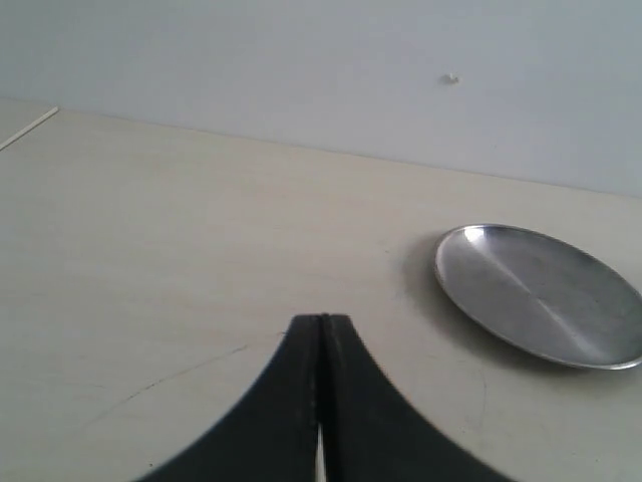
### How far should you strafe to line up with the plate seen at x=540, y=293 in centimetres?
21.2cm right

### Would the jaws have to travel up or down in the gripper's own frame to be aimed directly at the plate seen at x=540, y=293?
down

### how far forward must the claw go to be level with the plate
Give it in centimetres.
32.4cm

